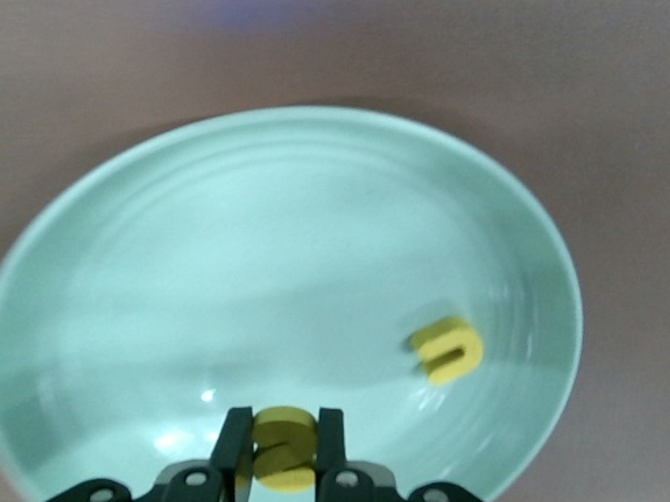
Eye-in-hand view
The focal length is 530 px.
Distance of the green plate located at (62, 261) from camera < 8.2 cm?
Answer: No
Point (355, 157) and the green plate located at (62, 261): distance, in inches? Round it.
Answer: 4 in
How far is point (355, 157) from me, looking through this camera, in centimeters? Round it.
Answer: 16 cm
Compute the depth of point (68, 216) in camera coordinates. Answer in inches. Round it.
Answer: 6 in
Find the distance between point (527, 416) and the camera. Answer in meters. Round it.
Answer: 0.21 m
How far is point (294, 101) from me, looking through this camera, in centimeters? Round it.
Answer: 16 cm
